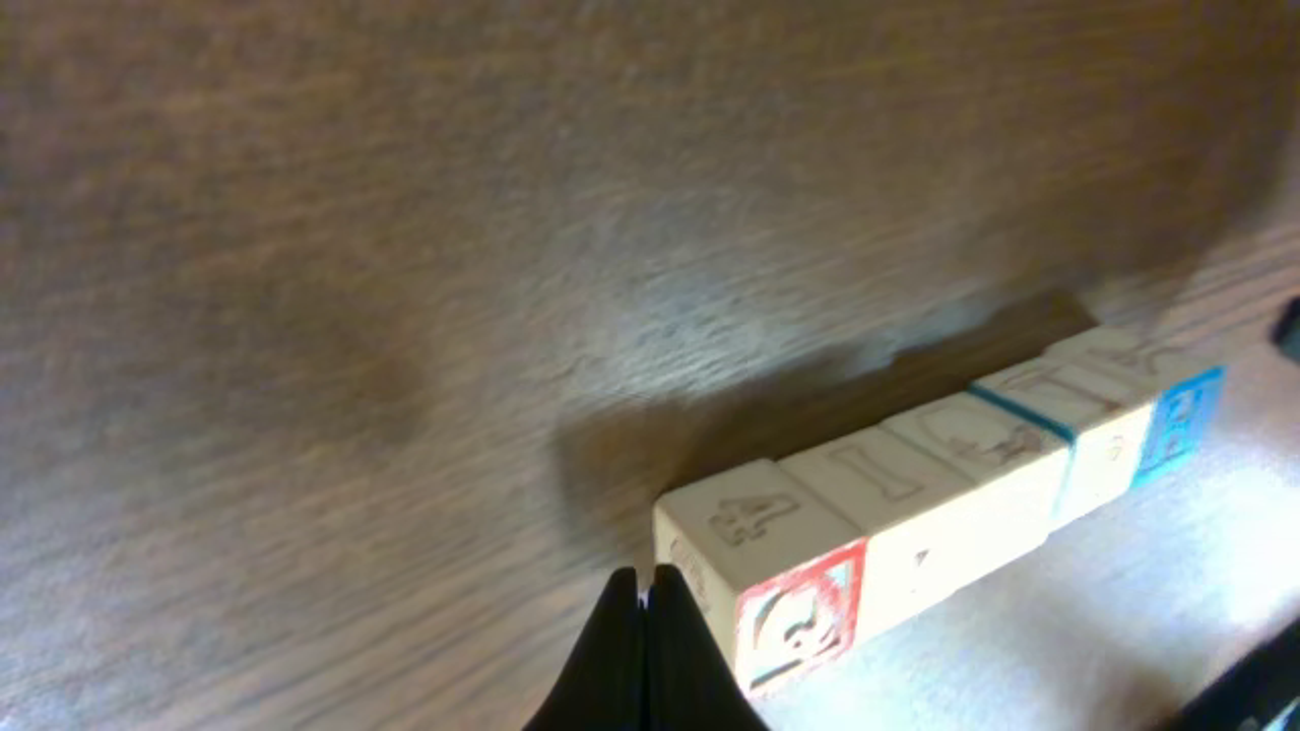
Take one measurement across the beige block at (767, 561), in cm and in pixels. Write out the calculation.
Actual size ≈ 4.2 cm
Opposite edges: (712, 478), (832, 659)
Size in the image = √((832 - 712)² + (659 - 478)²) = 217 px
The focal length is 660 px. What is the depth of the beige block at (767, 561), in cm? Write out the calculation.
Depth = focal length · actual size / size in the image = 660 · 4.2 / 217 = 12.8 cm
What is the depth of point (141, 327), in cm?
8.3
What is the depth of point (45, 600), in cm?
9.0
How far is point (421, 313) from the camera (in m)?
0.099
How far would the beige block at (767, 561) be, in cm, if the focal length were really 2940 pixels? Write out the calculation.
Depth = focal length · actual size / size in the image = 2940 · 4.2 / 217 = 56.9 cm
